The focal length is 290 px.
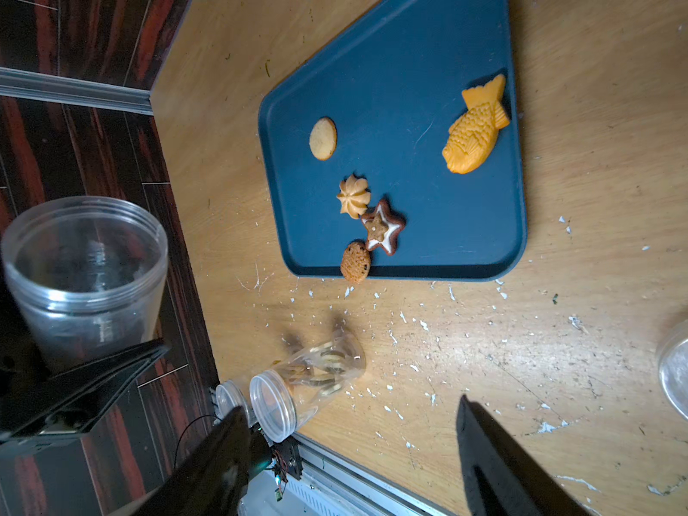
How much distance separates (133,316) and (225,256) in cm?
42.7

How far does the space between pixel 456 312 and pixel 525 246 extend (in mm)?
82

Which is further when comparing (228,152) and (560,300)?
(228,152)

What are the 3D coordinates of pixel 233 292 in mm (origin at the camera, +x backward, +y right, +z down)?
(-580, -219, 63)

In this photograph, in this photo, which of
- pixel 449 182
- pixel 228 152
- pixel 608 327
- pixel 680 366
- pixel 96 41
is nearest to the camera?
pixel 680 366

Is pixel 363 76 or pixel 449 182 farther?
pixel 363 76

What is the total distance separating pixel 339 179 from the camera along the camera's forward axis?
320 mm

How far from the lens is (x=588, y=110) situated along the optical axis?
0.562 feet

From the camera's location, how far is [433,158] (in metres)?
0.242

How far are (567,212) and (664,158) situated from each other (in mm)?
50

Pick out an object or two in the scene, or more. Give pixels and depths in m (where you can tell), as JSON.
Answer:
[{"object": "swirl", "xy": [353, 197], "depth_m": 0.297}, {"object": "blue tray", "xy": [423, 67], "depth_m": 0.233}, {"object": "brown star", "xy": [382, 227], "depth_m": 0.272}, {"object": "orange fish", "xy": [474, 127], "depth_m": 0.202}, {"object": "chip round", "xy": [354, 263], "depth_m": 0.309}, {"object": "clear jar", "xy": [84, 267]}]

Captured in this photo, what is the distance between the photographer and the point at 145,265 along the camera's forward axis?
15.6 centimetres

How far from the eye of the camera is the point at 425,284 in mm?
274

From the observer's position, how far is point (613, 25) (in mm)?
157

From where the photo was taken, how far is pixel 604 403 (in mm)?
195

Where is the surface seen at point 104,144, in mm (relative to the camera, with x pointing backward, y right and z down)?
(-695, -568, -252)

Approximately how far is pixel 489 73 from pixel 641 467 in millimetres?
269

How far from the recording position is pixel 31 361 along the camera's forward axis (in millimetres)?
163
